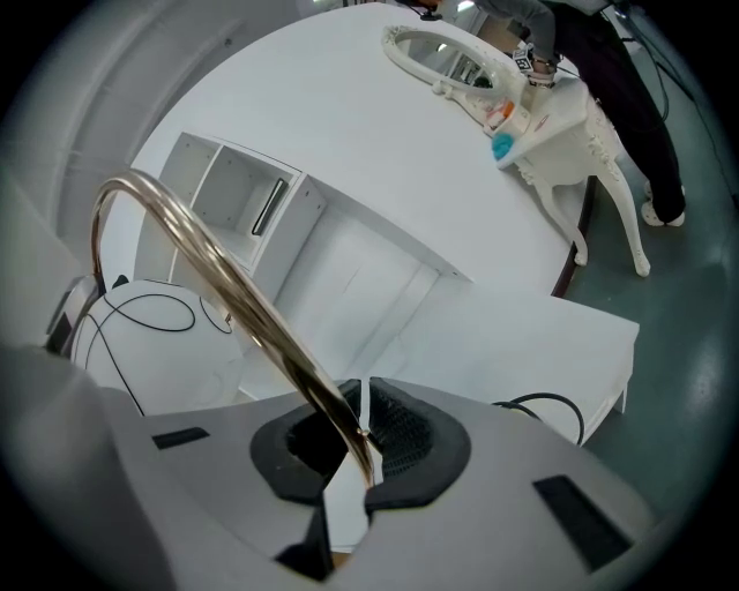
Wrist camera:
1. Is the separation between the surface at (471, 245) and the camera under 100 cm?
Yes
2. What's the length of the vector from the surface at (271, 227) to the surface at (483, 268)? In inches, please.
Estimated: 29.7 in.
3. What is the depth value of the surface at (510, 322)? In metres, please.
That's 0.269 m.
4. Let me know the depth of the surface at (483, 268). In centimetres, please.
The depth is 63.7 cm.
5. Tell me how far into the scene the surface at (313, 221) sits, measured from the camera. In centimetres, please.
59.6 cm.
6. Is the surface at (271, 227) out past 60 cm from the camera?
No
